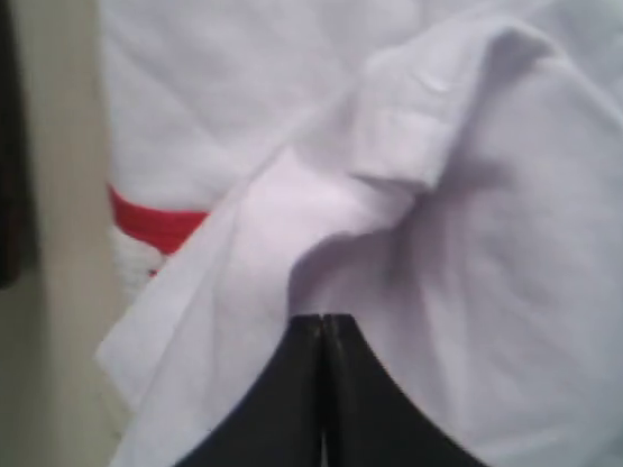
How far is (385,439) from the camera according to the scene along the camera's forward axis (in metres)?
0.073

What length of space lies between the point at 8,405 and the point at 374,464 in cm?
34.8

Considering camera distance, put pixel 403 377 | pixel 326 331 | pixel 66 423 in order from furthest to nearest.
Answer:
pixel 66 423, pixel 403 377, pixel 326 331

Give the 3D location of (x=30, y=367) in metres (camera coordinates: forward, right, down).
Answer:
(0.315, -0.156, 0.074)

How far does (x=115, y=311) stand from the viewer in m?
0.256

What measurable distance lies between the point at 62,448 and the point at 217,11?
0.914ft

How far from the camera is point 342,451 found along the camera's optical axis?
7.1 centimetres

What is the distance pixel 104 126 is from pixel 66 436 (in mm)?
198

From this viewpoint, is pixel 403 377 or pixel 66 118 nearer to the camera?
pixel 403 377

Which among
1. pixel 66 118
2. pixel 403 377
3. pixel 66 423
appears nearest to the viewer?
pixel 403 377

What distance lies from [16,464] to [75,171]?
24.3 centimetres

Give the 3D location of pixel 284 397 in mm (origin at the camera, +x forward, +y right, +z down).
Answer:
(84, -4, 25)

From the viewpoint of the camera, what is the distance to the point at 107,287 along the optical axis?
25.2 cm

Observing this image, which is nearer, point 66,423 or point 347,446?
point 347,446

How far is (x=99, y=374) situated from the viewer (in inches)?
11.09

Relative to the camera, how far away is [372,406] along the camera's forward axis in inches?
3.20

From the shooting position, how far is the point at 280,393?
0.085 m

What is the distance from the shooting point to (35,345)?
303 mm

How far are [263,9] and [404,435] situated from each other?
0.128m

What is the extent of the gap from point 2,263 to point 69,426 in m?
0.116

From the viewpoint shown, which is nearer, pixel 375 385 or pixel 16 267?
pixel 375 385

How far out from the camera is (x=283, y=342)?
102 millimetres

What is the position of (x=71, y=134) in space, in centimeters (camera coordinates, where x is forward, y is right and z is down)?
(22.7, -9.8, -4.1)
